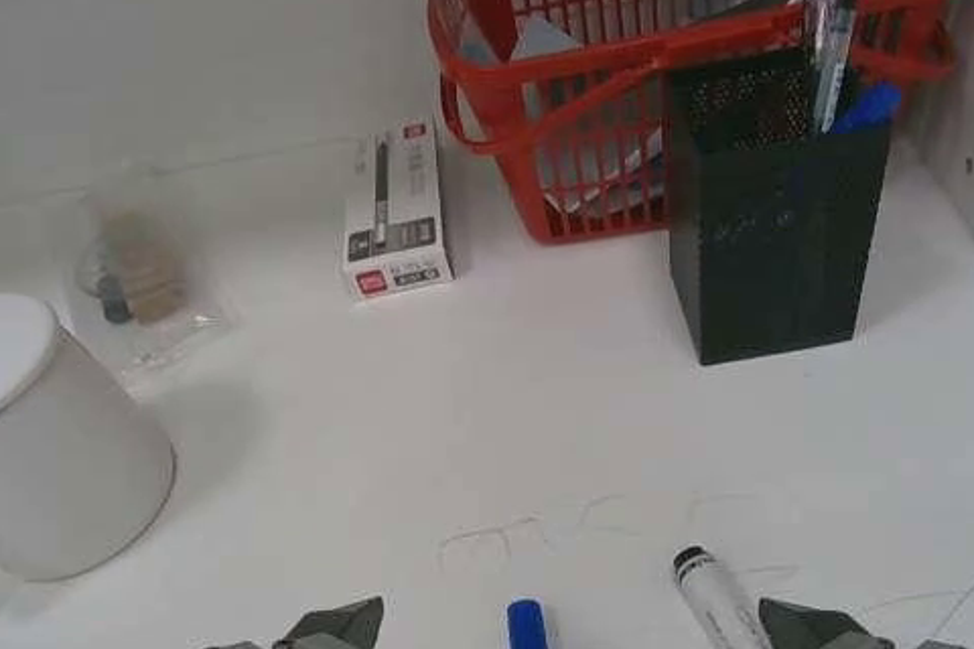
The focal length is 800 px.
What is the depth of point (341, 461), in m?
0.371
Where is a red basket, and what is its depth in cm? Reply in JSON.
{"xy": [587, 59], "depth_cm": 33.9}
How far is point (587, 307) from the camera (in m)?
0.411
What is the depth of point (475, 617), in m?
0.310
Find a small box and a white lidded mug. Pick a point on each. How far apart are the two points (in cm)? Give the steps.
Small box: at (398, 203), depth ≈ 45.9 cm
White lidded mug: at (7, 439), depth ≈ 30.0 cm
Offset in the image plane ≈ 18.2 cm
Depth offset = 45.9 − 30.0 = 15.9 cm
Total distance = √(offset in the image plane² + depth offset²) = √(18.2² + 15.9²) = 24.2 cm
